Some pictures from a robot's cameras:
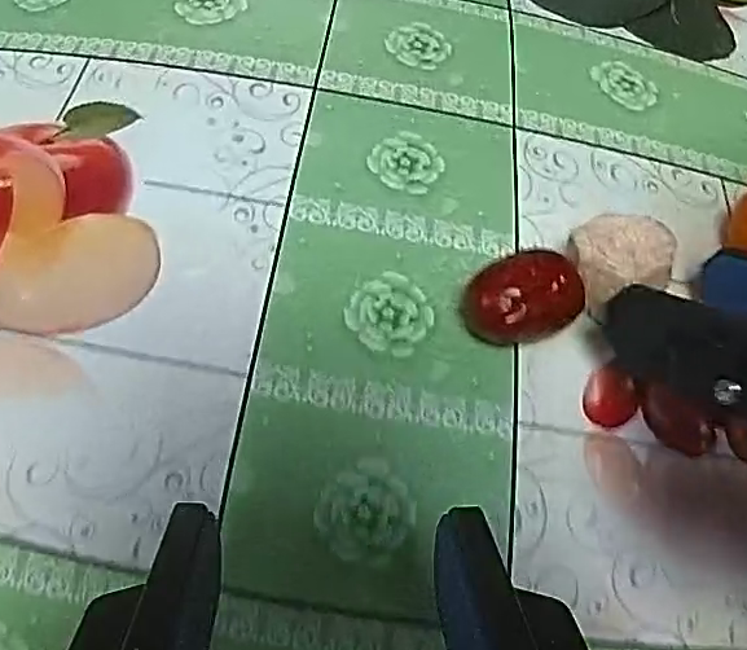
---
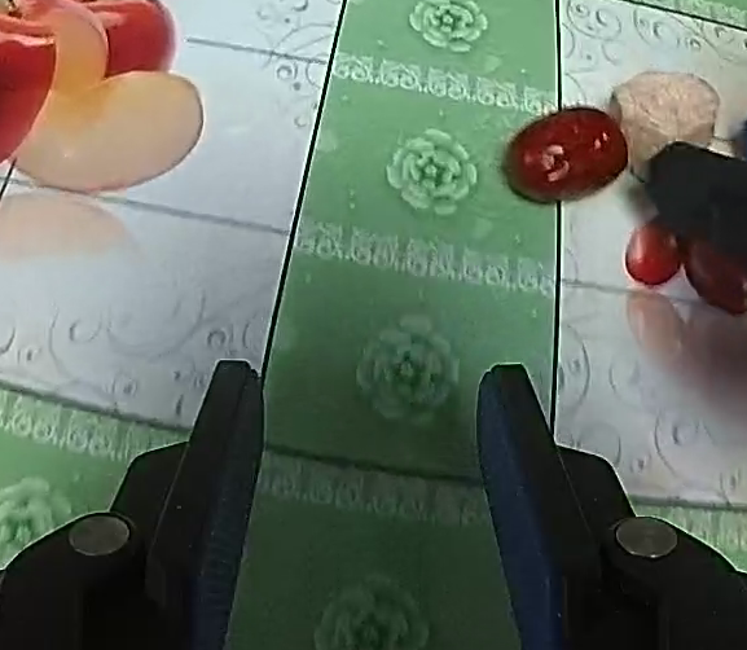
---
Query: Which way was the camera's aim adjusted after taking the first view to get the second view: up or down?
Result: Down.
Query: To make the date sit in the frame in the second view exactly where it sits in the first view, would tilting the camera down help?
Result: No.
